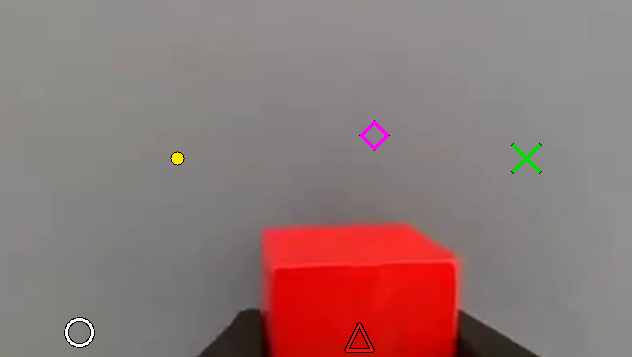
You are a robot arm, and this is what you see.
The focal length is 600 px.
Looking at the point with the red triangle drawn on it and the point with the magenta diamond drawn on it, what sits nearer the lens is the point with the red triangle drawn on it.
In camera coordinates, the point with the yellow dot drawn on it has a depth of 12.3cm.
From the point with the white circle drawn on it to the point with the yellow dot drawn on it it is 4.2cm.
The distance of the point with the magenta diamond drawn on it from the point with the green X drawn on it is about 3.3cm.
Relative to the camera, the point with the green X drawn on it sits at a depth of 12.8cm.
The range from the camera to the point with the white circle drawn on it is 12.2cm.
